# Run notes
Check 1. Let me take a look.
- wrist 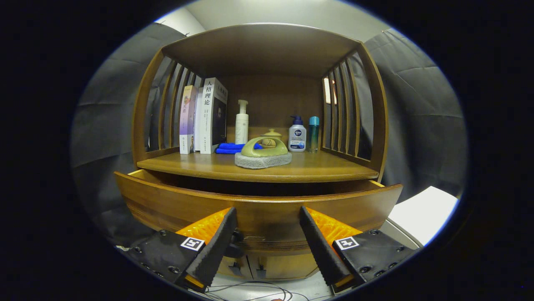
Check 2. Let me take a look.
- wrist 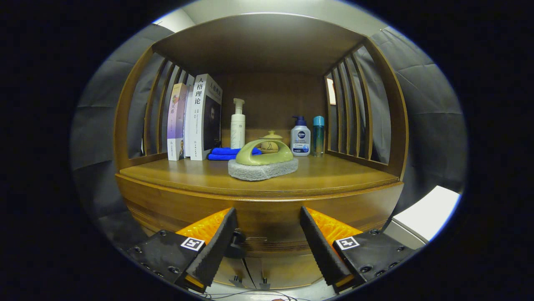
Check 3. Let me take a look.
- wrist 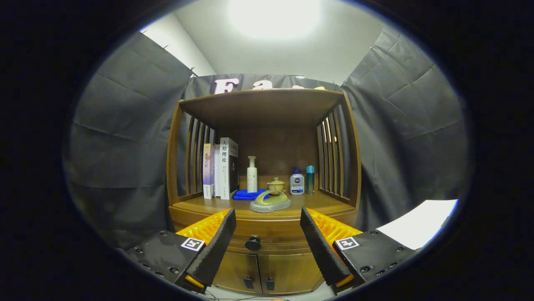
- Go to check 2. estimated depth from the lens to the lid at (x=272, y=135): 406 millimeters
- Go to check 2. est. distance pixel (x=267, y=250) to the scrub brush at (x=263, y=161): 147 millimeters
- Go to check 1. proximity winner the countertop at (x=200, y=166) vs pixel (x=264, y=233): Pixel (x=264, y=233)
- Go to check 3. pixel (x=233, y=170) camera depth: 570 millimeters
